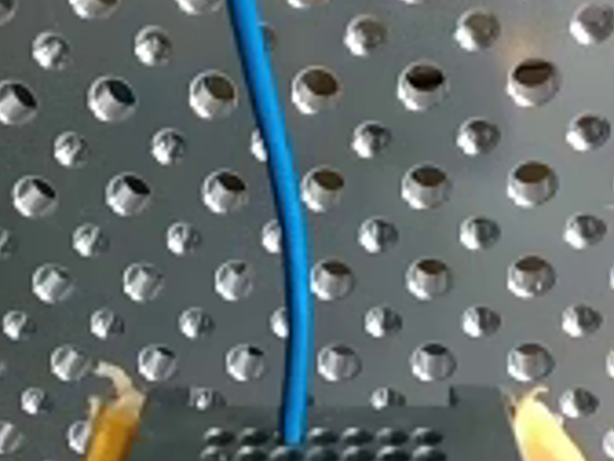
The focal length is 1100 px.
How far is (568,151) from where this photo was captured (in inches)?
8.20

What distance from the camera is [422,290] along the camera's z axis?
0.744 feet

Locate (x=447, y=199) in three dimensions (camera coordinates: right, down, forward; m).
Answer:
(0.028, -0.006, 0.216)

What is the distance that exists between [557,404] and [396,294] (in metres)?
0.043

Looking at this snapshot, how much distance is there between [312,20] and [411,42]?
19 millimetres

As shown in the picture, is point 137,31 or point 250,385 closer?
point 137,31

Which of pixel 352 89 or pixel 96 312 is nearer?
pixel 352 89

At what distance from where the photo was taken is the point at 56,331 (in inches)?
9.44

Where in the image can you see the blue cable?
[275,133]

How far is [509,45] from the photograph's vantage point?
0.661ft

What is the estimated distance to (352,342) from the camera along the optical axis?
0.232 metres

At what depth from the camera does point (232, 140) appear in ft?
0.708

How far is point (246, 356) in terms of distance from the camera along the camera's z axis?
240 millimetres

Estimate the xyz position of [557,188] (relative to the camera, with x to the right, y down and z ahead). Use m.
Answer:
(0.048, -0.008, 0.212)

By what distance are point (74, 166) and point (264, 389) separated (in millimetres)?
63

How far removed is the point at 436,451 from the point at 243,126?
0.389 feet

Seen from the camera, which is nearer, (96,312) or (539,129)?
(539,129)

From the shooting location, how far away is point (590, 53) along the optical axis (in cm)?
20.0
